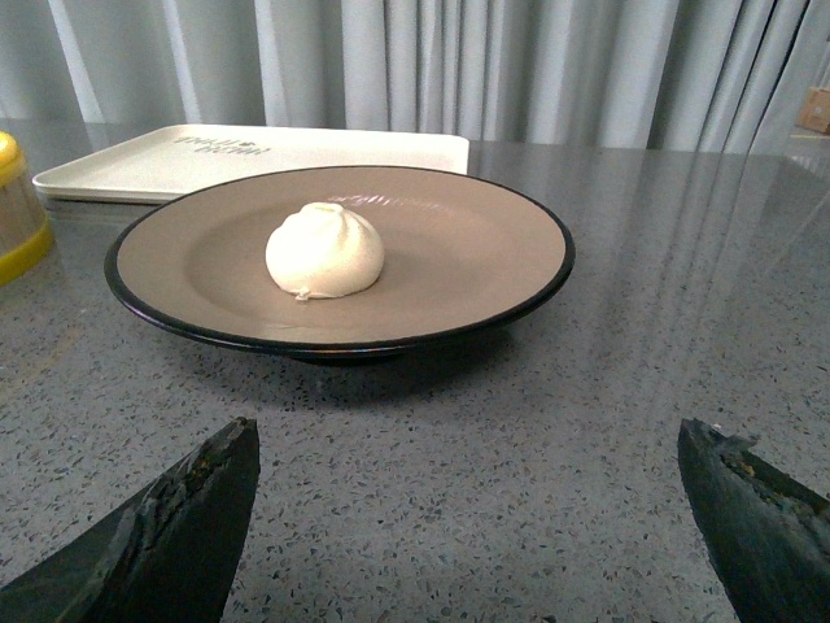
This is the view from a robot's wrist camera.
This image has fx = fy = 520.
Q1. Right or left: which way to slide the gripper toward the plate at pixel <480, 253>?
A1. Right

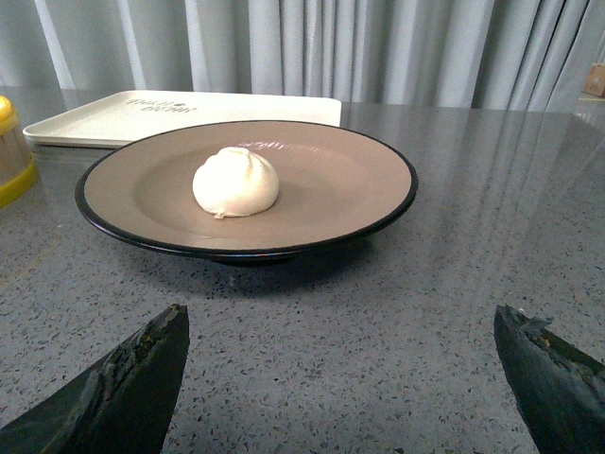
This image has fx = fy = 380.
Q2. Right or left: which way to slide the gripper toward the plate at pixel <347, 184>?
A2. Right

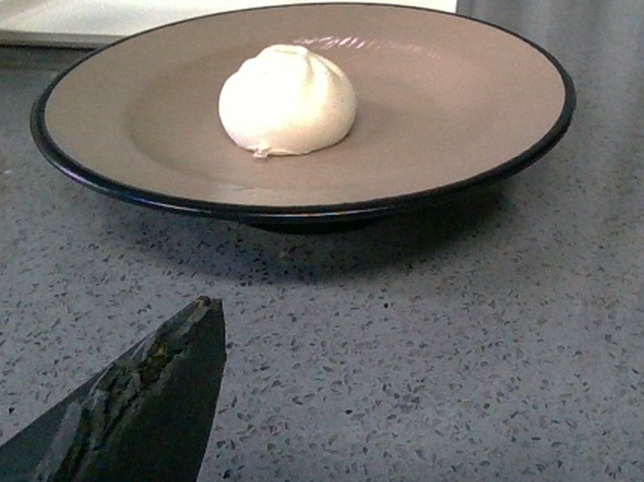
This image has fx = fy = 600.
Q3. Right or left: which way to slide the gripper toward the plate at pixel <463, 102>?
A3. Right

